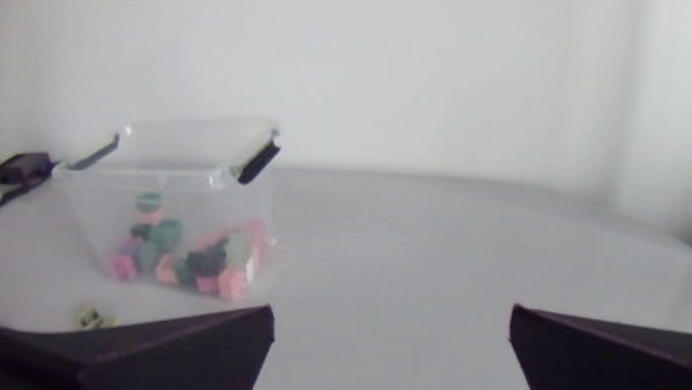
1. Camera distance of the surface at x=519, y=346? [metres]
~0.097 metres
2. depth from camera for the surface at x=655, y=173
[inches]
~25.2 inches
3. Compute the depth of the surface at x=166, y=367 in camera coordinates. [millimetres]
~64 millimetres
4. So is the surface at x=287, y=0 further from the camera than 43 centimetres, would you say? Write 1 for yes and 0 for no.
1
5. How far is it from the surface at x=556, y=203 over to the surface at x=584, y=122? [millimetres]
~179 millimetres
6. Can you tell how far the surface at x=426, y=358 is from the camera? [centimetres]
~35.8 centimetres
